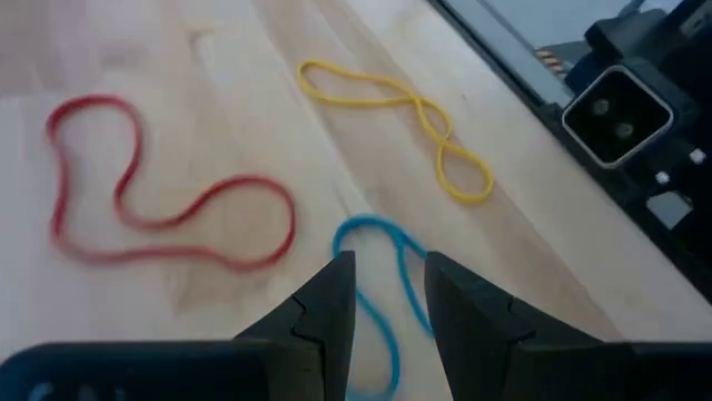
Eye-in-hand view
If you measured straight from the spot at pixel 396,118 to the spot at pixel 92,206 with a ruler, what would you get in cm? About 15.0 centimeters.
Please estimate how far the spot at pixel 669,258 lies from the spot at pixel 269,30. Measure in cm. approx 26.4 centimeters
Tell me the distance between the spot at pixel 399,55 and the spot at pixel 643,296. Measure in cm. Looks like 19.4 centimeters.
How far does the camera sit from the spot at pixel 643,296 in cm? Around 17.6 centimeters.
